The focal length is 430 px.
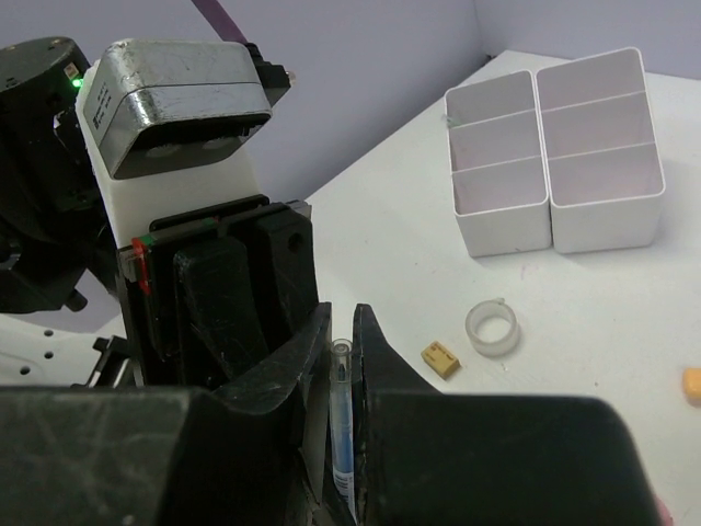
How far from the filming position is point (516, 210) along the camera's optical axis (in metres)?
0.429

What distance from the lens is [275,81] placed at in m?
0.137

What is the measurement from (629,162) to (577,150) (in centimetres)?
6.4

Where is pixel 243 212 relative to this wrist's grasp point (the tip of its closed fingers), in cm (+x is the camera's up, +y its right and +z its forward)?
(3.7, -3.7, 1.1)

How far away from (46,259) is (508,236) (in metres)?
0.401

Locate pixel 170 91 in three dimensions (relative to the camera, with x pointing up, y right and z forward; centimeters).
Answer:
(4.2, -4.8, 10.7)

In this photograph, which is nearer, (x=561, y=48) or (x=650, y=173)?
(x=650, y=173)

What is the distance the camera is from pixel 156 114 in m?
0.104

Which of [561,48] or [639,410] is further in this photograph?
[561,48]

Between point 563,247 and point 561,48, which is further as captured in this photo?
point 561,48

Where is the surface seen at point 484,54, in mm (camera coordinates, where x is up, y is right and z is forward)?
(399, 242, 828)

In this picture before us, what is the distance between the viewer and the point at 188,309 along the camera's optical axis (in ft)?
0.470

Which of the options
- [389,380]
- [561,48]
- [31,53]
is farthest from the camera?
[561,48]

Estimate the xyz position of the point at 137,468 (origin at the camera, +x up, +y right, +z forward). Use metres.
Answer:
(-0.015, -0.016, 0.030)

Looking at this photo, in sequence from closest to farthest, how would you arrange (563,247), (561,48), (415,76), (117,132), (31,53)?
(117,132), (31,53), (563,247), (561,48), (415,76)

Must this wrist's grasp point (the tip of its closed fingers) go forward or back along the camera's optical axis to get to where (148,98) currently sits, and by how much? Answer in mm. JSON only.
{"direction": "back", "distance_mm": 45}

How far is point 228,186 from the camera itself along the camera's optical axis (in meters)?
0.161

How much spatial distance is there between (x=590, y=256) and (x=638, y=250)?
0.043 metres

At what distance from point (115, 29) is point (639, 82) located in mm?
577

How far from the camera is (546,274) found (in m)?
0.446

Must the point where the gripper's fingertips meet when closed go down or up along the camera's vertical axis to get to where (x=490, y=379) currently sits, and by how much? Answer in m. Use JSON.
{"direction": "down", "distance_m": 0.092}

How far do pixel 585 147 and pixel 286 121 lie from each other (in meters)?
0.432

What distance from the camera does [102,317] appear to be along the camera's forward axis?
2.195ft

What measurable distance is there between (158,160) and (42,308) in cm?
15.0

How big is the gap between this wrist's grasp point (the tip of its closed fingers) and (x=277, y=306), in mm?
28

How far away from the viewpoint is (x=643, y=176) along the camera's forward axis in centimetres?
40.5

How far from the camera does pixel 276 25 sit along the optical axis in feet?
1.986
